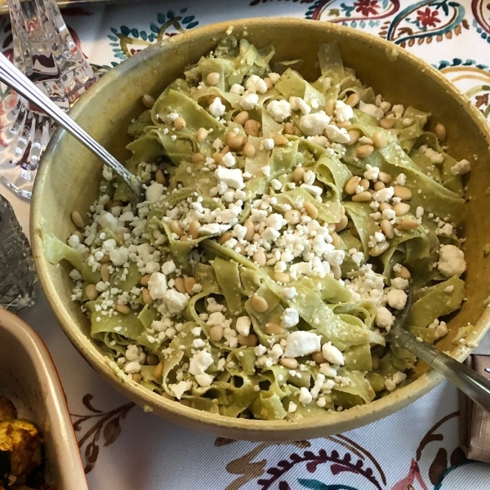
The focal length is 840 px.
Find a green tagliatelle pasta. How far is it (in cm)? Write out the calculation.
Pixel: (273, 239)
Edge pixels: (93, 327), (446, 148)
Size in pixels = sqrt((446 - 93)^2 + (327 - 148)^2) = 396 px
Actual size ≈ 26.0 cm
Depth = focal length * actual size / size in pixels = 840 * 26.0 / 396 = 55.2 cm
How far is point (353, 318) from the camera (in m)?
0.53
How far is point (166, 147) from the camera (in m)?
0.58
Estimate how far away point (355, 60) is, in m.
0.61
